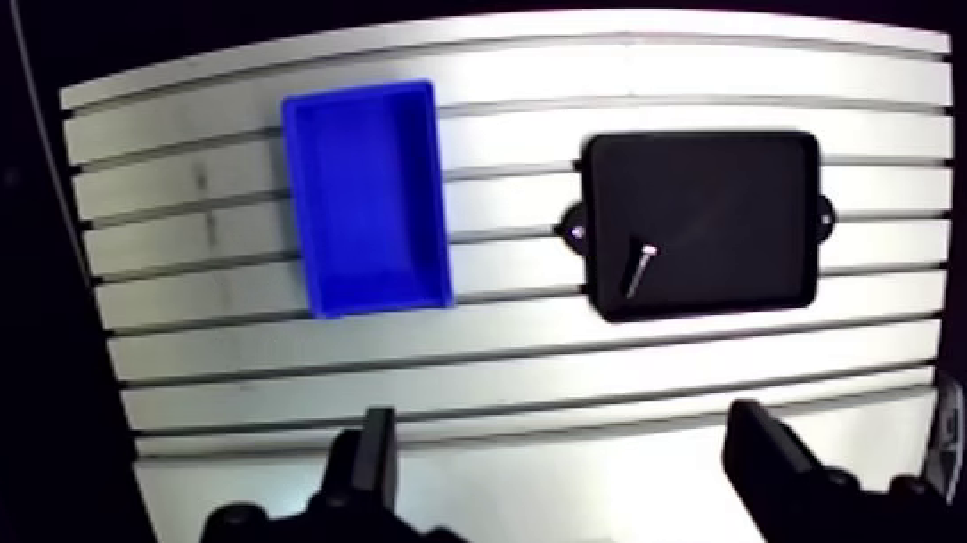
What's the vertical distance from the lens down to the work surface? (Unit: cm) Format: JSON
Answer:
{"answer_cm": 53.2}
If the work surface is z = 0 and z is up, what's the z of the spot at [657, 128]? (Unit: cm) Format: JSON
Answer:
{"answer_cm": 0.0}
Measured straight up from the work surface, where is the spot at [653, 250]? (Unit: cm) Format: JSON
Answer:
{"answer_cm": 1.9}
